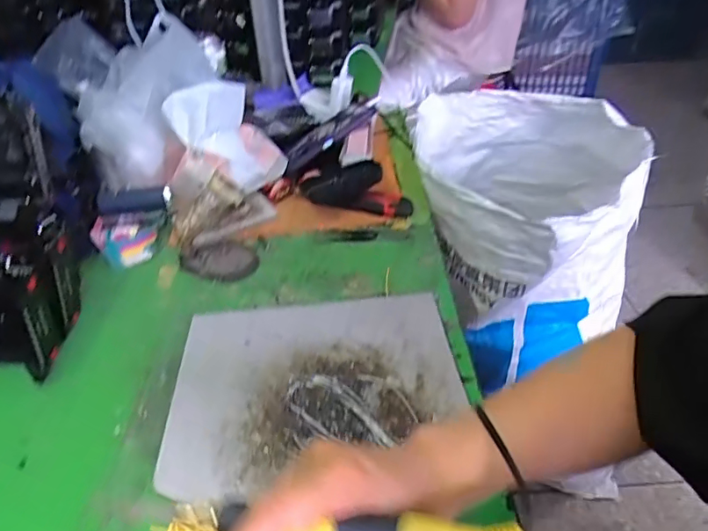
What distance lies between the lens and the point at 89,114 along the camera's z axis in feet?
2.423

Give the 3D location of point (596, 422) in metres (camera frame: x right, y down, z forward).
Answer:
(0.161, 0.104, 0.351)

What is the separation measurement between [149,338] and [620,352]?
0.442m

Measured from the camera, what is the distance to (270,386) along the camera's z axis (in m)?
0.476

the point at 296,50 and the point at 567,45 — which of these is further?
the point at 567,45

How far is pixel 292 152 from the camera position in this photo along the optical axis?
86.4cm

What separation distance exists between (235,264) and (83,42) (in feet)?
2.857

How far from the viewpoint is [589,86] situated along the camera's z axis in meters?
2.247

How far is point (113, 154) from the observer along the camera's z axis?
0.771 metres

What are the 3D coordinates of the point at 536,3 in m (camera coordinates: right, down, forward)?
(0.562, -0.809, 1.632)

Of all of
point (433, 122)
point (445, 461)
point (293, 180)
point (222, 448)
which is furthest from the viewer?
point (433, 122)

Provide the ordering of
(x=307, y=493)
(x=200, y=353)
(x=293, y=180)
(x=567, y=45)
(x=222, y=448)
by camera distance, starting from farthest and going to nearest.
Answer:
(x=567, y=45)
(x=293, y=180)
(x=200, y=353)
(x=222, y=448)
(x=307, y=493)

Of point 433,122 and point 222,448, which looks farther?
point 433,122

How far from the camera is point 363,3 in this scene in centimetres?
152.9

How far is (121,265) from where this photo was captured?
65.7 centimetres

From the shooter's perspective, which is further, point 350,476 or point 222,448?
point 222,448

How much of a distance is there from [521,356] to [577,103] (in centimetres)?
39.4

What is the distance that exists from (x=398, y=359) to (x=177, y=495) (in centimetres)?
21.7

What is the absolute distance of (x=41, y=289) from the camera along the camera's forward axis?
0.487 m

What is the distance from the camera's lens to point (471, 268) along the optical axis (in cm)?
70.4

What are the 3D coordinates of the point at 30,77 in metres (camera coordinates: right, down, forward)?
(-0.397, -0.230, 0.649)

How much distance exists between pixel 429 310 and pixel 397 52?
176.8 cm

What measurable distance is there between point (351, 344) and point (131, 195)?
0.373 m
